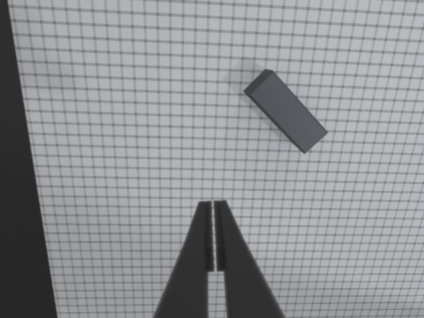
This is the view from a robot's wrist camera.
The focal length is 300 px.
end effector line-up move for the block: 54 millimetres right, 24 millimetres up
